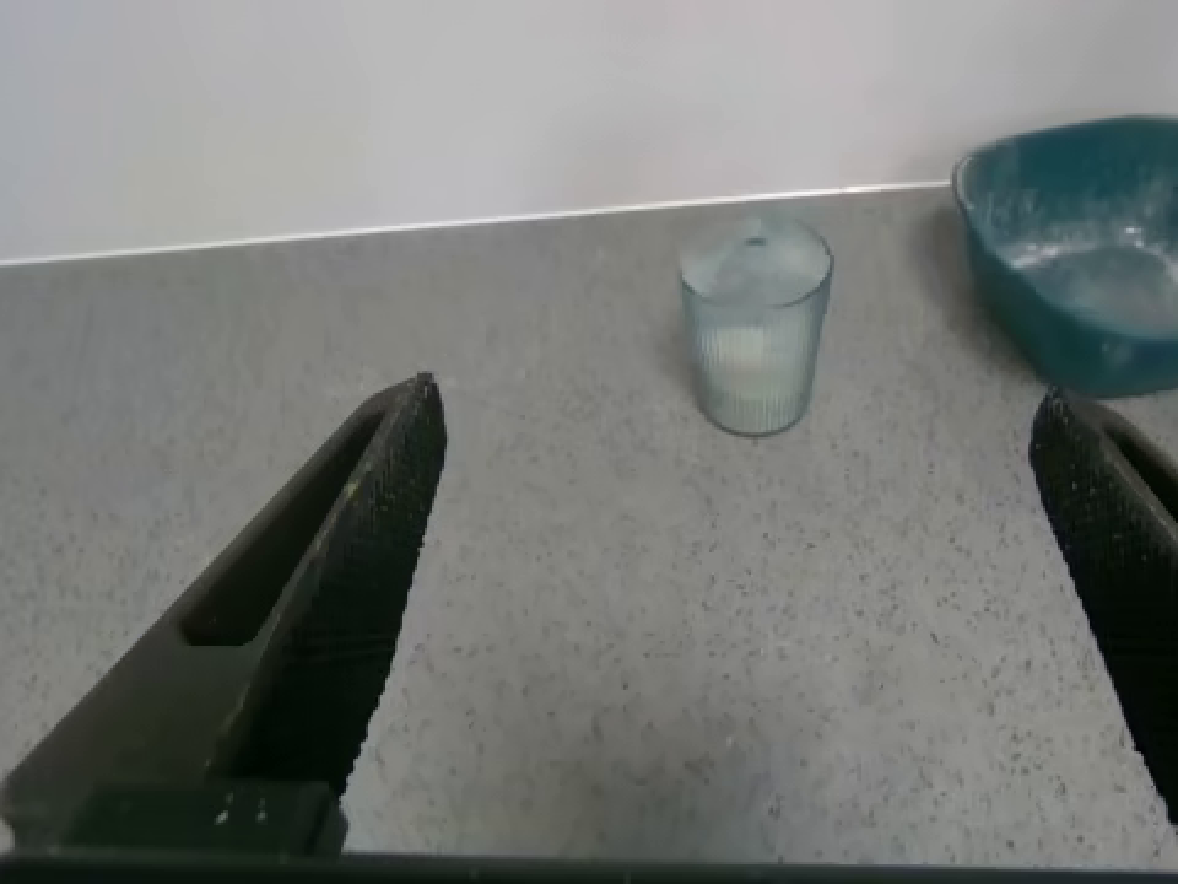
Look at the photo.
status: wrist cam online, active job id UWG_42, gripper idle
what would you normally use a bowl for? A bowl is normally used for holding food or other small items.
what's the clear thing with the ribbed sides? It looks like a translucent ribbed cup.
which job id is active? UWG_42
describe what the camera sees Two dark gripper fingers frame a speckled grey surface with a ribbed see-through cup and a teal bowl near a pale wall.
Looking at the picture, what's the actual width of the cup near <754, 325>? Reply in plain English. A grasp on the cup near <754, 325> requires a jaw opening of about 7.3cm.
